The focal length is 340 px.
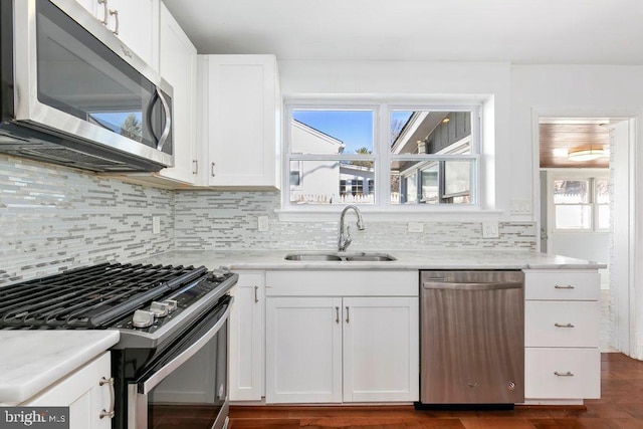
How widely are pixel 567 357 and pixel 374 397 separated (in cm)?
113

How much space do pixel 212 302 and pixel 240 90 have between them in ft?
4.73

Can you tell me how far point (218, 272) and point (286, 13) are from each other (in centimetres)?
149

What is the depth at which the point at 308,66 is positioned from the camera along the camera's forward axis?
253 cm

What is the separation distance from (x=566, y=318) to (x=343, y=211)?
1471 mm

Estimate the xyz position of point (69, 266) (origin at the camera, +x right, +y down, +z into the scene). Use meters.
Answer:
(-1.10, 0.23, 1.49)

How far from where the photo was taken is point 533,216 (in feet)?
8.45

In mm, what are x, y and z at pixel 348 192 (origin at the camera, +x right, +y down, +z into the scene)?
(210, -174, 2688)

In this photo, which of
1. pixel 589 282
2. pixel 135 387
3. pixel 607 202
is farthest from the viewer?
pixel 607 202

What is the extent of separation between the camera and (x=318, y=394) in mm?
1951

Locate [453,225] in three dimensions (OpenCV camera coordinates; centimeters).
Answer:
(100, 8, 257)

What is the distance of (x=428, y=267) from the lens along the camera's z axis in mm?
1925

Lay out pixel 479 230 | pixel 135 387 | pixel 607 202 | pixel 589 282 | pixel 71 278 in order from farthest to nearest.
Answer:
pixel 607 202 → pixel 479 230 → pixel 589 282 → pixel 71 278 → pixel 135 387

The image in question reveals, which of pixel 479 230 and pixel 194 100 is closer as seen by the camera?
pixel 194 100

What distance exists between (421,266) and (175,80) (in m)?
1.70

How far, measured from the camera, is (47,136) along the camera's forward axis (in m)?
0.90

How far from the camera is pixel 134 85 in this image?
121 centimetres

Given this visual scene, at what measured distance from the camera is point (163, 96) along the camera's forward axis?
1.46 meters

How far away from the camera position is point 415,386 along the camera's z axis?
196 cm

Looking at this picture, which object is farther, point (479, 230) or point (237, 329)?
point (479, 230)

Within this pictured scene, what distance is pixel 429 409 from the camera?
2.00m

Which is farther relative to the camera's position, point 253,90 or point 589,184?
point 589,184

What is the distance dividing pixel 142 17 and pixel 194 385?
1.51 metres
